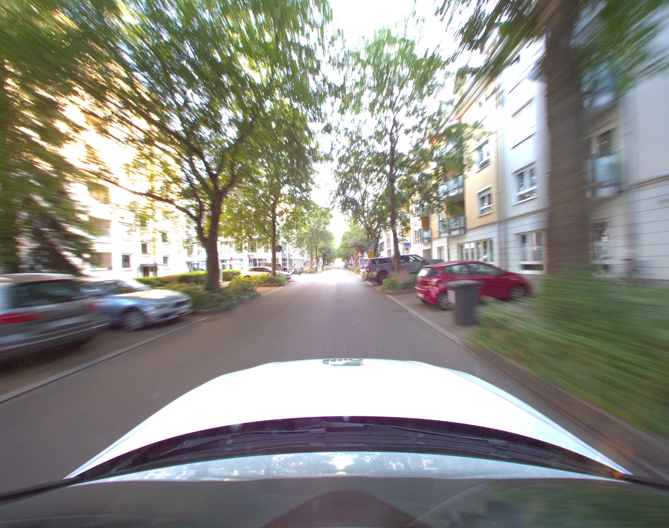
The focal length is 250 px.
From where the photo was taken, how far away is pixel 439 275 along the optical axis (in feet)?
26.2

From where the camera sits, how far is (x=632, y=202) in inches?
292

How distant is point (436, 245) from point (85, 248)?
2430cm

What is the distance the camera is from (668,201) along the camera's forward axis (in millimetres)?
6563

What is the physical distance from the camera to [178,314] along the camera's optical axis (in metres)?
7.39

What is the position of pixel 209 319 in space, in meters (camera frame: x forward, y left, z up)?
(8.10, 3.98, -1.73)

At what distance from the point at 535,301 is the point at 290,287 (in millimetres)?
15521

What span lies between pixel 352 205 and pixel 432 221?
45.7 feet

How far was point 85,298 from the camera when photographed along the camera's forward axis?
16.8 feet

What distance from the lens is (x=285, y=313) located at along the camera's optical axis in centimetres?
816

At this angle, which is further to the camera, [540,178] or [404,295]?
[404,295]

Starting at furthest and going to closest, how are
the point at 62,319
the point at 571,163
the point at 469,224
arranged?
1. the point at 469,224
2. the point at 62,319
3. the point at 571,163

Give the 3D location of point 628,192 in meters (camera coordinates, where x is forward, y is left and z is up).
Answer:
(7.45, -8.91, 2.13)

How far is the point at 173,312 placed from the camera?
282 inches

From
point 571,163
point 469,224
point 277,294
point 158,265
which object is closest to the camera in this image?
point 571,163

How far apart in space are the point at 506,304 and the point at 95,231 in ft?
55.5

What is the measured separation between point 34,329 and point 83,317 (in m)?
0.69

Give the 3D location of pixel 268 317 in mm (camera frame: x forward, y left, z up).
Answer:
(7665, 1981, -1608)

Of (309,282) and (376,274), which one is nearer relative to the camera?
(376,274)

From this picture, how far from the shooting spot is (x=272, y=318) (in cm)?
745

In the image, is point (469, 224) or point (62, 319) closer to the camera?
point (62, 319)

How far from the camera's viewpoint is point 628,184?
742 cm

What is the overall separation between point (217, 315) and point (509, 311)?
8.37m
